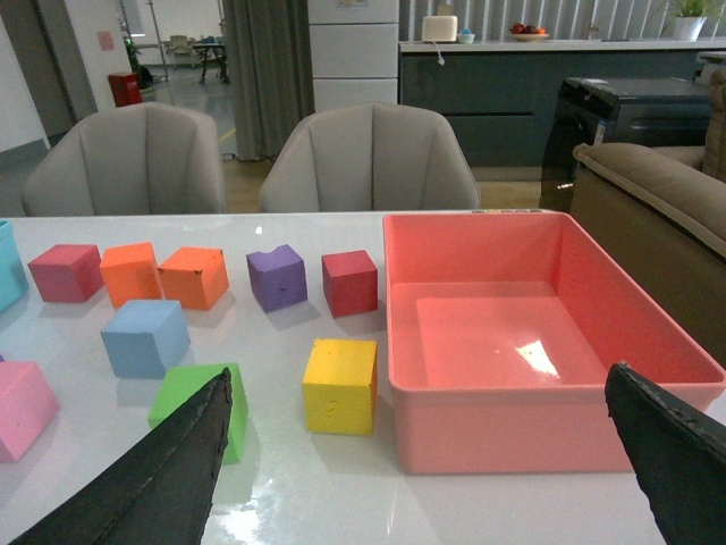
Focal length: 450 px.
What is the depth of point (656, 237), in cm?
130.4
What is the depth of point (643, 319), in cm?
42.1
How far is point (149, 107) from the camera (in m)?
1.060
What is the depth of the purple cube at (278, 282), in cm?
58.1
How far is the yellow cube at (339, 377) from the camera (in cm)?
41.1
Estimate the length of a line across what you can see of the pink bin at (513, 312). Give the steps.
Physical size ≈ 29.2 cm
Edge pixels: (388, 344), (692, 340)
Size in pixels = √((692 - 388)² + (344 - 340)²) = 304 px
